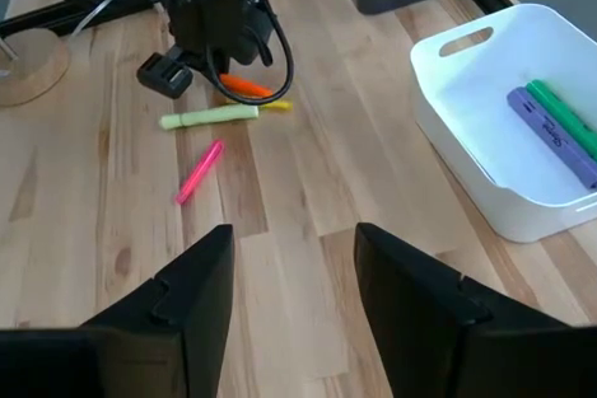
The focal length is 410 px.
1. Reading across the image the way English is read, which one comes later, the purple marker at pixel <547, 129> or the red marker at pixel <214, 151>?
The purple marker.
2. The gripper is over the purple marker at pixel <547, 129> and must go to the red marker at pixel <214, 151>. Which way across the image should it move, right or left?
Left.
